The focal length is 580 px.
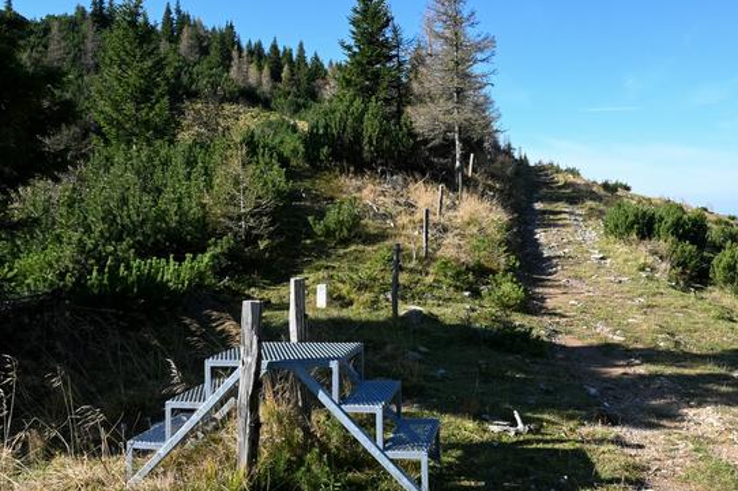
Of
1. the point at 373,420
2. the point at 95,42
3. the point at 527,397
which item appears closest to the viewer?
the point at 373,420

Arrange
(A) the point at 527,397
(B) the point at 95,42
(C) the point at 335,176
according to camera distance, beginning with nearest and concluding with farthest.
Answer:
(A) the point at 527,397 < (C) the point at 335,176 < (B) the point at 95,42

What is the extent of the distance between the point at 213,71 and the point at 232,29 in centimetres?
2973

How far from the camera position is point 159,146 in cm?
1724

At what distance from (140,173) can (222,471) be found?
11.8 m

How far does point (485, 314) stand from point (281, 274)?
4583mm

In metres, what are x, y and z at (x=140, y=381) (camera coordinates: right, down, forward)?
(-2.56, 1.53, 6.71)

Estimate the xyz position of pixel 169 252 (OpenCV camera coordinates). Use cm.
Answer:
(-399, 13, 1184)

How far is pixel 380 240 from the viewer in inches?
579

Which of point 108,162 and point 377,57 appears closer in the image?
point 108,162

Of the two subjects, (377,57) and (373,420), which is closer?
(373,420)

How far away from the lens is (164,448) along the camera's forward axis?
13.4 feet

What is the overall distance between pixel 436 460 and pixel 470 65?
64.5 feet

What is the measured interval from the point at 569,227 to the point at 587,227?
24.6 inches

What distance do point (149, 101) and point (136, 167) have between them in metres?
8.96

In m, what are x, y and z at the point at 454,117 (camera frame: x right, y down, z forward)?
(3.22, -4.83, 21.61)

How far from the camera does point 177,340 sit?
7.82 meters

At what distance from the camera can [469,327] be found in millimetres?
9577

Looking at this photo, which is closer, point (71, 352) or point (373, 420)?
point (373, 420)

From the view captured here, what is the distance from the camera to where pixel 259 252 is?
13.1m

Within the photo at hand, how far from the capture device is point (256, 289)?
38.3 feet

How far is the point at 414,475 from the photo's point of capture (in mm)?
4531

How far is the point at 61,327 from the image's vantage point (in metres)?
7.35
